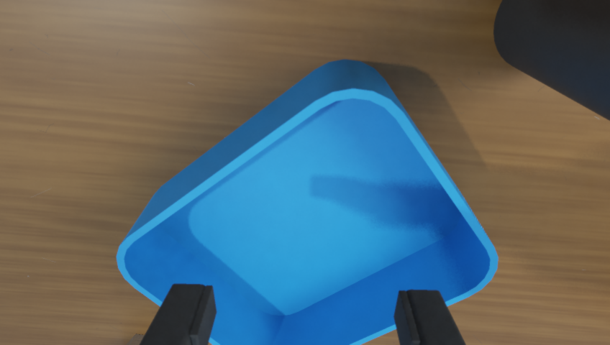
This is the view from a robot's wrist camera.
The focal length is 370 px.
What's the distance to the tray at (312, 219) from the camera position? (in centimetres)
I'd say 18.4 centimetres.

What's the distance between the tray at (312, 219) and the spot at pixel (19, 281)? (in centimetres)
Around 17.6 centimetres, point to point.

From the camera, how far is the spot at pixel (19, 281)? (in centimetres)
Close to 21.5 centimetres.

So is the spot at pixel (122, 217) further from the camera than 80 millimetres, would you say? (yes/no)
yes

